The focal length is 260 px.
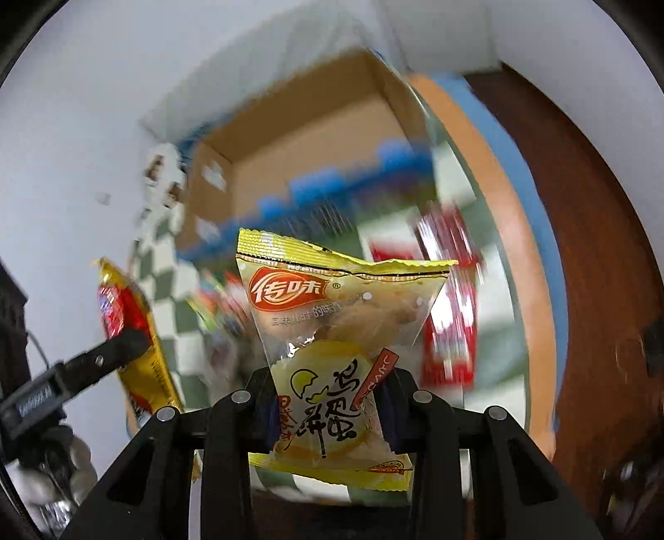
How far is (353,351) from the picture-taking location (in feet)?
0.270

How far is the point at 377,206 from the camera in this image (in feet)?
0.937

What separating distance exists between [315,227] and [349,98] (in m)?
0.251

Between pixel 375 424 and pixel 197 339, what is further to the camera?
pixel 197 339

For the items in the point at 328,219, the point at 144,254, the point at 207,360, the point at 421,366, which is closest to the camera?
the point at 421,366

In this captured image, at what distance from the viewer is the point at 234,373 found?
1.132 ft

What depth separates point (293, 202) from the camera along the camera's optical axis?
0.255m

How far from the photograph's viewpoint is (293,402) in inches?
3.10

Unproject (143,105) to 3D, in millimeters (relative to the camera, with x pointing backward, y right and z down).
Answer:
(-1099, -1254, -1122)

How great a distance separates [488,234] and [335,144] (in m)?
0.258

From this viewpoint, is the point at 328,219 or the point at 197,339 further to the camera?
the point at 197,339

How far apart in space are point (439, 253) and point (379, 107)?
0.877ft

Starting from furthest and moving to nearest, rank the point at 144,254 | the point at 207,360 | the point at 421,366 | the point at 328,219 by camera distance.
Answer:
the point at 144,254, the point at 207,360, the point at 328,219, the point at 421,366

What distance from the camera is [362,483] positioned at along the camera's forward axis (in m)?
0.082

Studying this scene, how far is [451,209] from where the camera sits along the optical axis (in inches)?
10.44

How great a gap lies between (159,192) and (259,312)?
59.09 inches

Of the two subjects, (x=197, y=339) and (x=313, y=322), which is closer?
(x=313, y=322)

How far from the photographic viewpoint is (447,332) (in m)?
0.239

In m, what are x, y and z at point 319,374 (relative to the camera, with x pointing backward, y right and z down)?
(-0.080, -0.004, 0.035)

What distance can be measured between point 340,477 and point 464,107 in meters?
0.445

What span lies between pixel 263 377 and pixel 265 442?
3.1cm

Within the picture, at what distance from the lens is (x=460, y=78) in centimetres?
37.2

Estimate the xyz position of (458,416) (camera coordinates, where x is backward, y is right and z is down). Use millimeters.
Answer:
(-65, 41, 47)
